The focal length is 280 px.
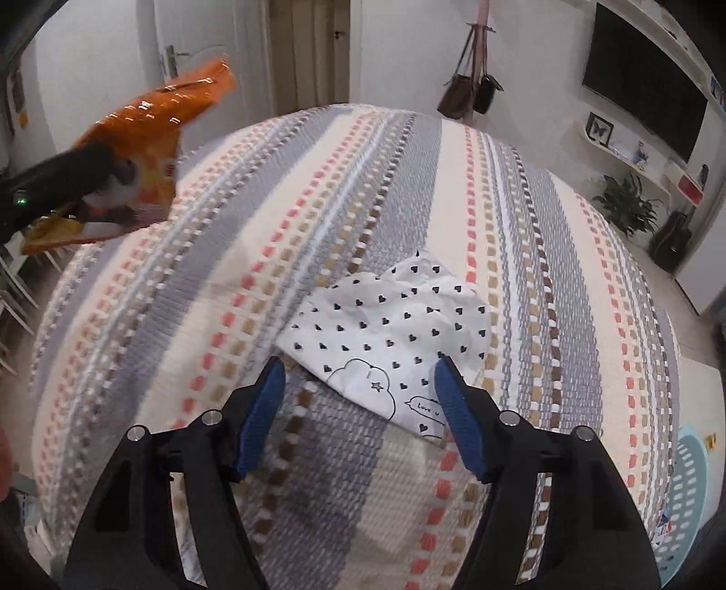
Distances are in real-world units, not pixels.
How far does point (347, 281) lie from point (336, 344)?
3.6 cm

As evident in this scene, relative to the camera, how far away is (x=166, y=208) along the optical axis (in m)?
0.111

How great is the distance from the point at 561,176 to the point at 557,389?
1.870m

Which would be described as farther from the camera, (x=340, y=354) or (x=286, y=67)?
(x=286, y=67)

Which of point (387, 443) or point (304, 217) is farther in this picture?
point (304, 217)

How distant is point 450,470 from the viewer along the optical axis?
0.099m

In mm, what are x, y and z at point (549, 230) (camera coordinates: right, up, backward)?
(149, 52, -184)

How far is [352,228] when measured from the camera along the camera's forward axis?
7.02 inches

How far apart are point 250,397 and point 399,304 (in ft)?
0.266

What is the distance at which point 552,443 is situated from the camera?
0.197ft

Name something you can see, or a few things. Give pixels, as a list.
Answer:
- light blue perforated basket (689, 490)

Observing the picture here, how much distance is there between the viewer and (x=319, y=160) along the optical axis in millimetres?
232

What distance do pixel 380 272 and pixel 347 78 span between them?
3221 millimetres

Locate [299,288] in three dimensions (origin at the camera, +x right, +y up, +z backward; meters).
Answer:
(-0.035, 0.003, -0.151)

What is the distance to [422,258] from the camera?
0.509 feet

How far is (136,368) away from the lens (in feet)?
0.387

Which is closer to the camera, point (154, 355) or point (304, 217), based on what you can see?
point (154, 355)

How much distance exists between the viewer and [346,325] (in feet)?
0.438
